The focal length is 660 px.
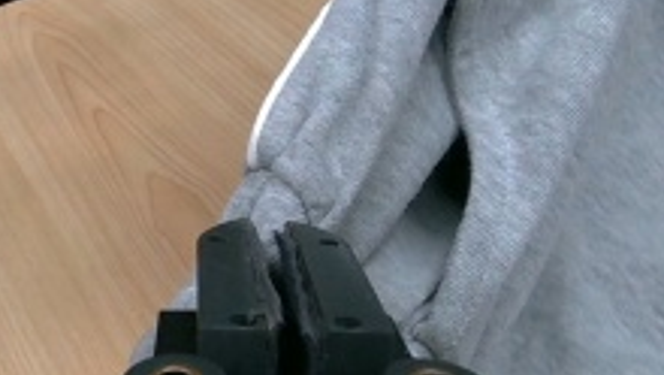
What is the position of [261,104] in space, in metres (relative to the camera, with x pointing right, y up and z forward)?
(-0.035, 0.039, 0.319)

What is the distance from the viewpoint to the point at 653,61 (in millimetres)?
319

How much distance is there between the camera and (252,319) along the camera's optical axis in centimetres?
7.9

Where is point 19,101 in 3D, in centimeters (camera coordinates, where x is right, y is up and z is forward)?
(-15.9, 4.5, 31.9)

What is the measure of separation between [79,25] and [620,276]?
301mm

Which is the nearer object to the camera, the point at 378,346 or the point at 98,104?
the point at 378,346

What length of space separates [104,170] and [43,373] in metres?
0.103

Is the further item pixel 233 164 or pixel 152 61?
pixel 152 61

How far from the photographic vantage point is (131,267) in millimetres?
245

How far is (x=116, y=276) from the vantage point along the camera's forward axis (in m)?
0.241

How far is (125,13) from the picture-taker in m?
0.378

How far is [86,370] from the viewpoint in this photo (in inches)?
8.31

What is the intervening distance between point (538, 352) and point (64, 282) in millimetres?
169

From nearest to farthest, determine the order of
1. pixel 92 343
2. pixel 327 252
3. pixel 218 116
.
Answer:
pixel 327 252 < pixel 92 343 < pixel 218 116

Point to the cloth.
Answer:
[541,122]

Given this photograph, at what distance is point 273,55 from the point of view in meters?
0.349

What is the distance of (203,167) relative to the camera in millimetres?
286

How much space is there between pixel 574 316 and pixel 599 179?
6.8cm
